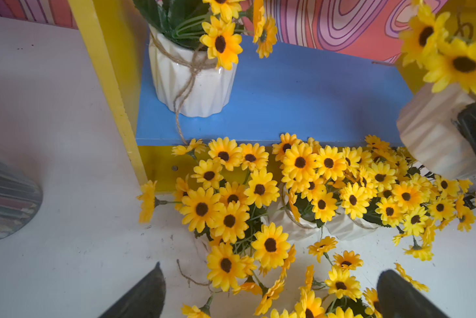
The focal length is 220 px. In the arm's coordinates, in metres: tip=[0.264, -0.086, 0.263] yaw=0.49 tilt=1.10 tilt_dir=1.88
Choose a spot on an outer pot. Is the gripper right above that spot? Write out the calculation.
Outer pot: pixel (208, 97)
Where the gripper would land: (208, 306)
Offset right in the picture: about -0.045 m
Offset up in the picture: about 0.171 m
Picture right, in the arm's axes = (cos(yaw), sin(yaw)) = (cos(0.49), sin(0.49)) = (0.882, 0.471)
Picture up, in the arm's axes = (-sin(yaw), cos(yaw)) = (-0.471, 0.882)
Move = offset right * picture right + offset up * picture up = -0.045 * (0.882, 0.471) + 0.171 * (-0.471, 0.882) = (-0.120, 0.130) m
Goal = tip + move = (0.264, -0.086) + (-0.120, 0.130) = (0.144, 0.044) m
Length of the move = sqrt((-0.120)^2 + 0.130^2) = 0.177 m
Lined up (within 0.02 m)? 0.177 >= 0.02, so no
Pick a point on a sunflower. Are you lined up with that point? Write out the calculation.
Sunflower: pixel (202, 207)
Where the gripper would land: (208, 306)
Offset right in the picture: about -0.032 m
Offset up in the picture: about 0.063 m
Picture right, in the arm's axes = (cos(yaw), sin(yaw)) = (cos(0.49), sin(0.49)) = (0.882, 0.471)
Picture up, in the arm's axes = (-sin(yaw), cos(yaw)) = (-0.471, 0.882)
Move = offset right * picture right + offset up * picture up = -0.032 * (0.882, 0.471) + 0.063 * (-0.471, 0.882) = (-0.058, 0.040) m
Goal = tip + move = (0.264, -0.086) + (-0.058, 0.040) = (0.206, -0.046) m
Length of the move = sqrt((-0.058)^2 + 0.040^2) = 0.070 m
Lined up (within 0.02 m)? 0.070 >= 0.02, so no
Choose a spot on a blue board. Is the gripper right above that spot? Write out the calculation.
Blue board: pixel (332, 97)
Where the gripper would land: (208, 306)
Offset right in the picture: about 0.141 m
Offset up in the picture: about 0.265 m
Picture right, in the arm's axes = (cos(yaw), sin(yaw)) = (cos(0.49), sin(0.49)) = (0.882, 0.471)
Picture up, in the arm's axes = (-sin(yaw), cos(yaw)) = (-0.471, 0.882)
Move = offset right * picture right + offset up * picture up = 0.141 * (0.882, 0.471) + 0.265 * (-0.471, 0.882) = (0.000, 0.300) m
Goal = tip + move = (0.264, -0.086) + (0.000, 0.300) = (0.264, 0.214) m
Length of the move = sqrt(0.000^2 + 0.300^2) = 0.300 m
Lined up (within 0.02 m)? 0.300 >= 0.02, so no
